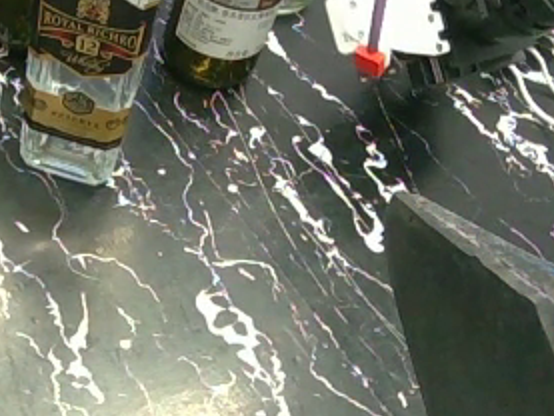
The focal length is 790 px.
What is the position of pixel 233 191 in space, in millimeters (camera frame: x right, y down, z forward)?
(-30, -12, 529)

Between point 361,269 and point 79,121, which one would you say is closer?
point 79,121

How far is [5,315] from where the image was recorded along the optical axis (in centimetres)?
42.9

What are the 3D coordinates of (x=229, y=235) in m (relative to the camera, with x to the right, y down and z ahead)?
(-0.032, 0.017, 0.508)

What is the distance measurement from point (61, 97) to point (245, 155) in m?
0.159

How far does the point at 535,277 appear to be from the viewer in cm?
10.5

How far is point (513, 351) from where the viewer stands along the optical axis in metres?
0.105

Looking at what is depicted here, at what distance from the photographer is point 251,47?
21.52 inches

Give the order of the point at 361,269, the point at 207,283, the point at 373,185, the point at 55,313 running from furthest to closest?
the point at 373,185
the point at 361,269
the point at 207,283
the point at 55,313

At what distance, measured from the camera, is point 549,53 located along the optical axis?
0.728 m

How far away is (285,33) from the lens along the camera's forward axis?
640mm

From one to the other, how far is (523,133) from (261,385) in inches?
12.86

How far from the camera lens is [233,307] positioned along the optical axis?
1.572 feet

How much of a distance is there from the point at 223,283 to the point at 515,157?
277mm

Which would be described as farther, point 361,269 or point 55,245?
point 361,269

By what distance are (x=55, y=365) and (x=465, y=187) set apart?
32.7 cm

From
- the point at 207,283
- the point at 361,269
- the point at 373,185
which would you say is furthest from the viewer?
the point at 373,185

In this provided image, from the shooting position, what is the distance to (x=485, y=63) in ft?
1.854

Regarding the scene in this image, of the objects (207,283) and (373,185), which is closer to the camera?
(207,283)

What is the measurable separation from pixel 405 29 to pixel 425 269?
1.329ft

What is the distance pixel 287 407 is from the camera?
0.455m

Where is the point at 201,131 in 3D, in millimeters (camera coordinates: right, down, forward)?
(-54, -54, 552)
